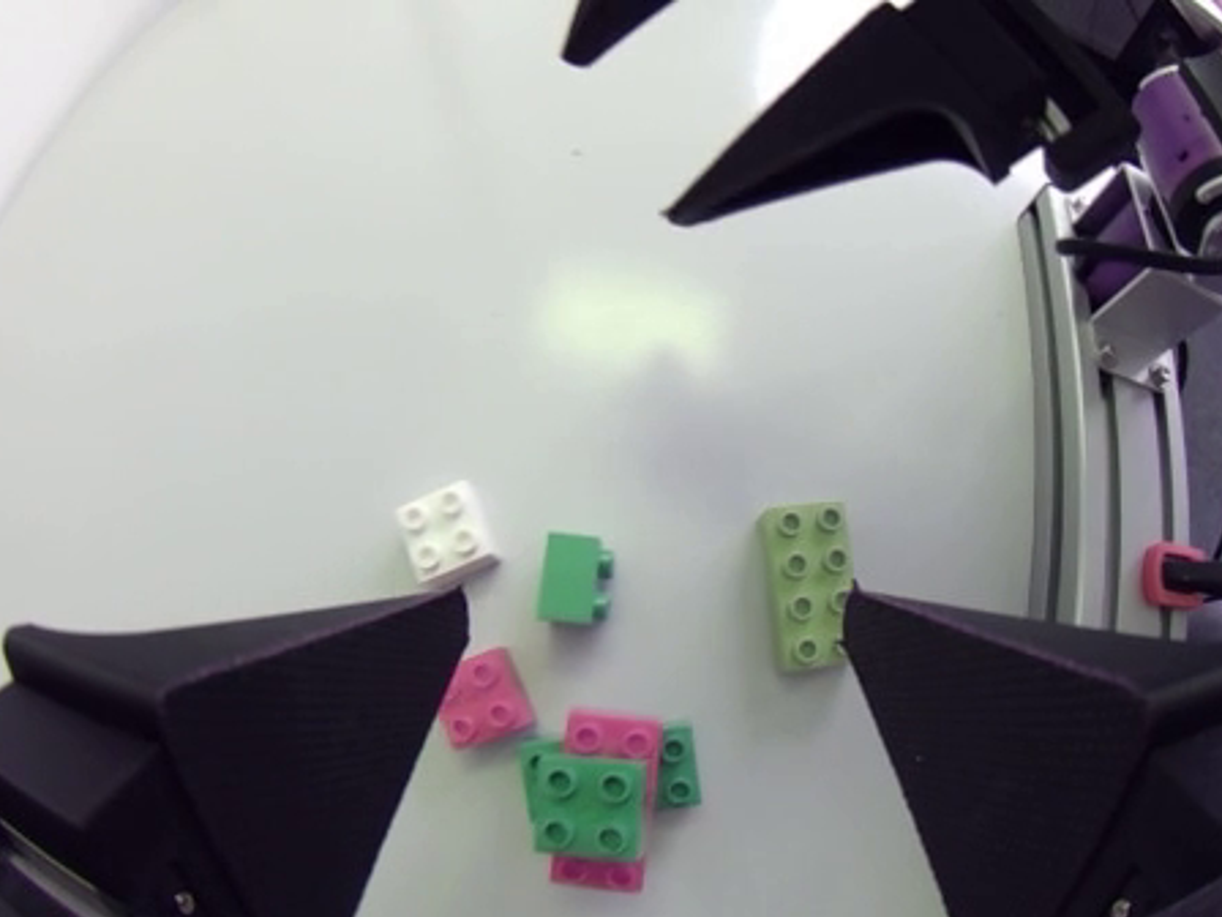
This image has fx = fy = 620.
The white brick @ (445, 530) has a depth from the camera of 22.6 cm.
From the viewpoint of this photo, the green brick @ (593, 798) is 15.8 cm away.
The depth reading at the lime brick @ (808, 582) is 22.3 cm.
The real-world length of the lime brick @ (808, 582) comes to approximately 6.3 cm.
